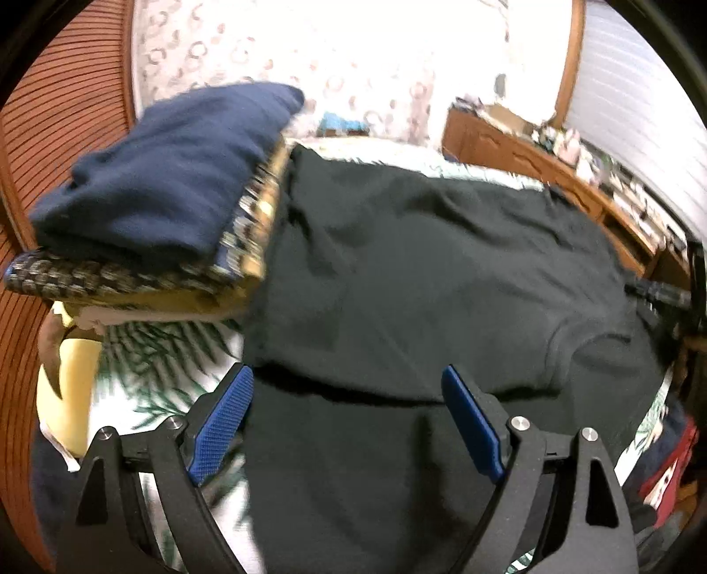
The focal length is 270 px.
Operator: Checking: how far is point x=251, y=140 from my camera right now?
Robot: Roughly 12.8 centimetres.
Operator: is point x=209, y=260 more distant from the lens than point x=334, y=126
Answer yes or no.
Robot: no
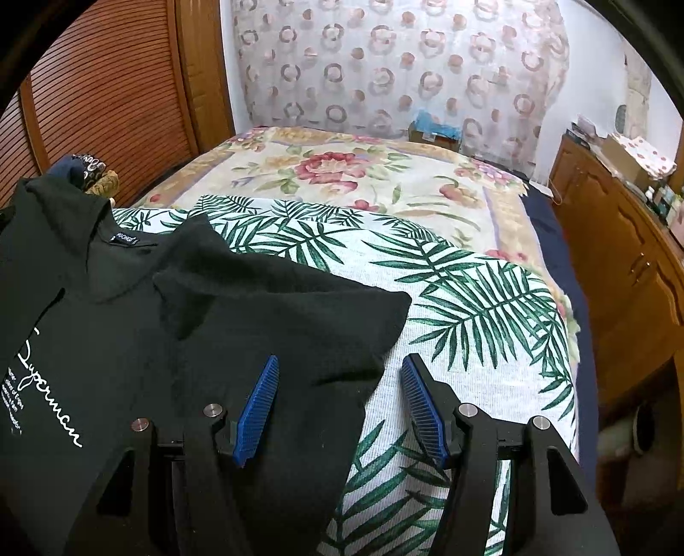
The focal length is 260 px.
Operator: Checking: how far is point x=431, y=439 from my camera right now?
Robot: Roughly 6.8 centimetres.
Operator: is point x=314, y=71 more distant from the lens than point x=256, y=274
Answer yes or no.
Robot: yes
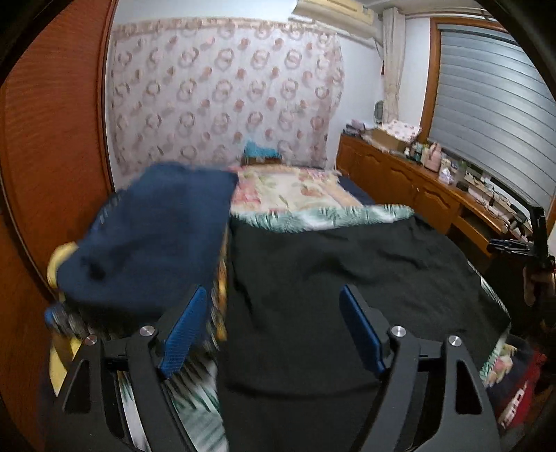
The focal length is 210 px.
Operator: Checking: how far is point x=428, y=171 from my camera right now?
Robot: Roughly 129.1 centimetres.
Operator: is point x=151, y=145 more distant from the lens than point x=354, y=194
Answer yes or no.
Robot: yes
